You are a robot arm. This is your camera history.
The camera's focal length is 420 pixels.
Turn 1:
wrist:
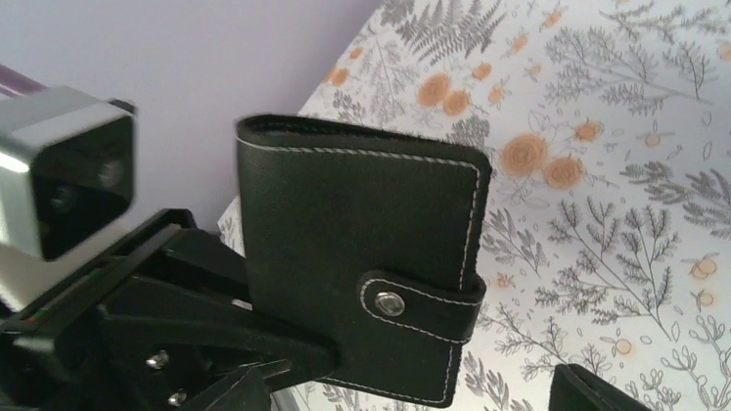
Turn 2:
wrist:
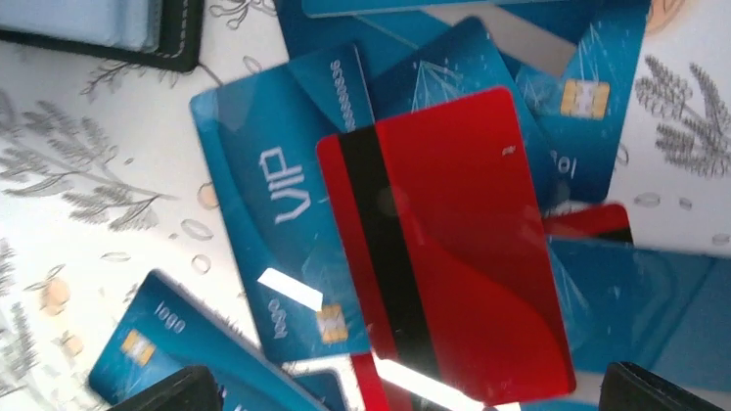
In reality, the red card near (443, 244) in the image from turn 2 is 55 mm wide.
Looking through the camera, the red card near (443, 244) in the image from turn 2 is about 116 mm away.
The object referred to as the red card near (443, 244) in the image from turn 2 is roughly 84 mm long.
